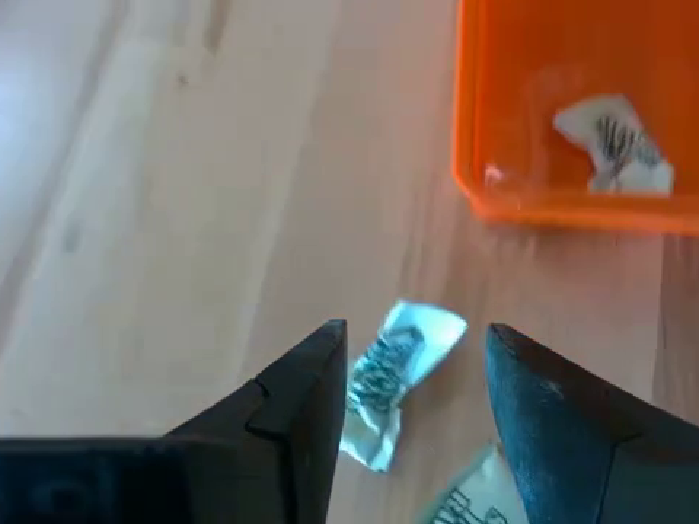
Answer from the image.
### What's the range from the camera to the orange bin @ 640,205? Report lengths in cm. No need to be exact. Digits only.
12

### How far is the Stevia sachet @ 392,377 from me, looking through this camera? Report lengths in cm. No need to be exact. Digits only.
15

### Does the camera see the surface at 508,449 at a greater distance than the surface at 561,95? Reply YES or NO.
NO.

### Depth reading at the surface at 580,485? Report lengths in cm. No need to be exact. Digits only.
7

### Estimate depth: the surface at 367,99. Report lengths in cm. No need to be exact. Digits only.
18

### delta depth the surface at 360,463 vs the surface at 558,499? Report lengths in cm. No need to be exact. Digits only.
8

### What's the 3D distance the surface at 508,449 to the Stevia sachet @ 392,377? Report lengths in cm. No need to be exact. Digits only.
6

